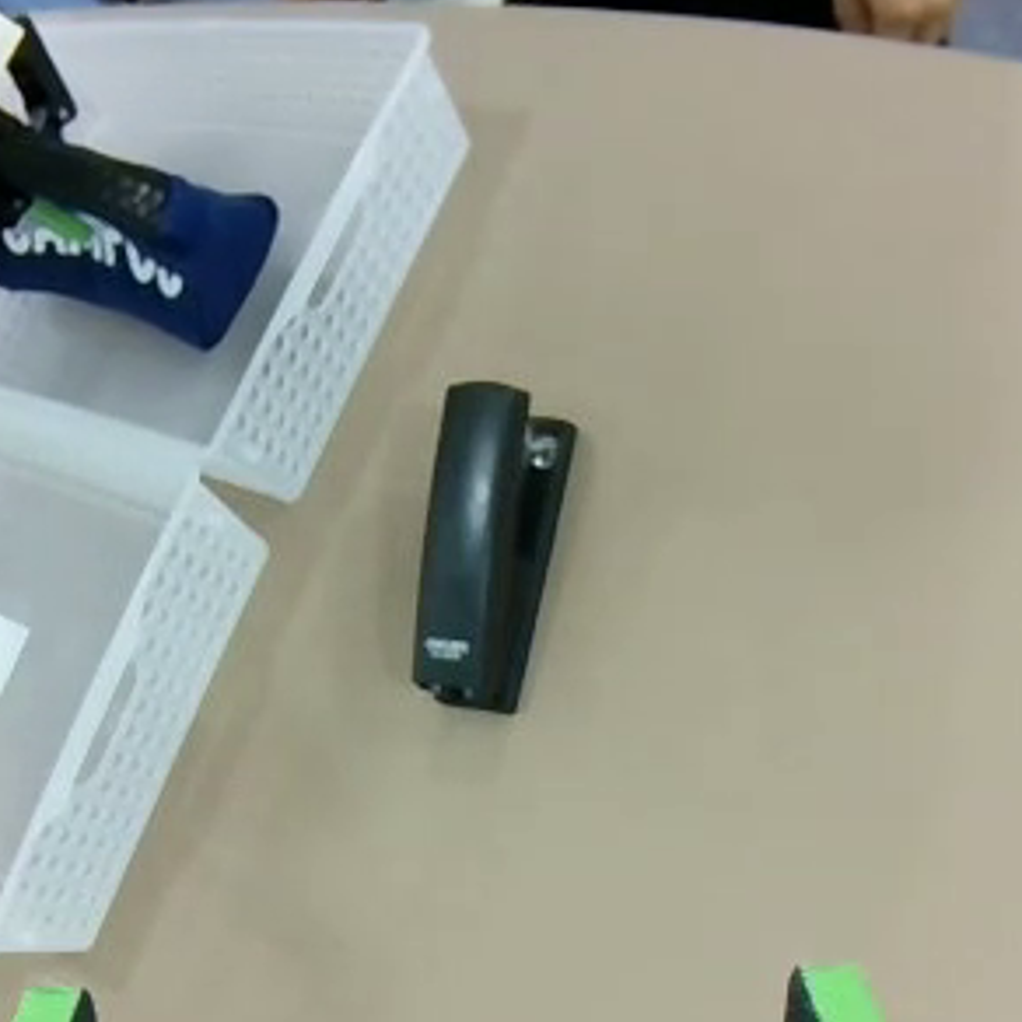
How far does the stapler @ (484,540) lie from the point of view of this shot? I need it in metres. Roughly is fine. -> 0.45 m
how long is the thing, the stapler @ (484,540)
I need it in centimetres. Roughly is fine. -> 12 cm
